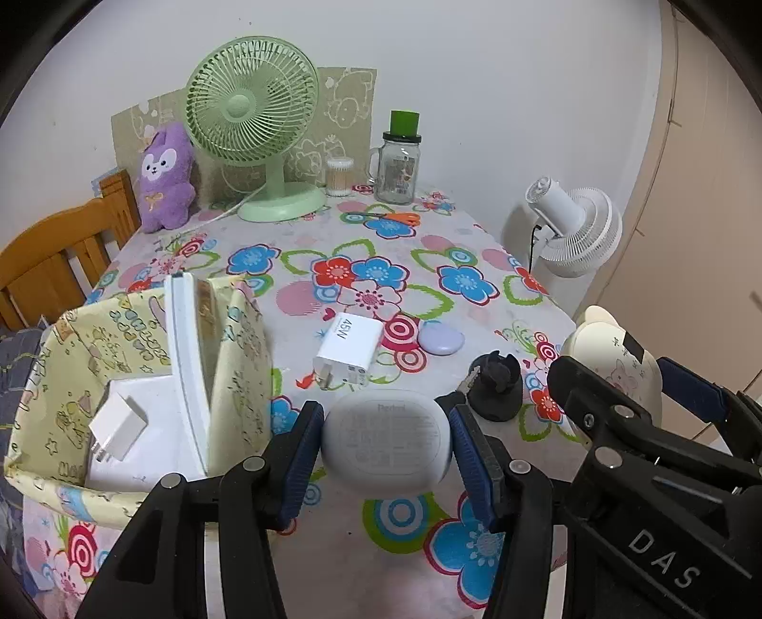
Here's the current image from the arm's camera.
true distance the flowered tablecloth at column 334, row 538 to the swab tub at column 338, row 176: 22.7 inches
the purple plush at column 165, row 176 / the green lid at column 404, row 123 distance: 17.9 inches
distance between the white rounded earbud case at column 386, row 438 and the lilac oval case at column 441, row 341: 7.2 inches
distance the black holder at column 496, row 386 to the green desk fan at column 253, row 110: 17.4 inches
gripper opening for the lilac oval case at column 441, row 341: 1.8 inches
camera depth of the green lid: 16.6 inches
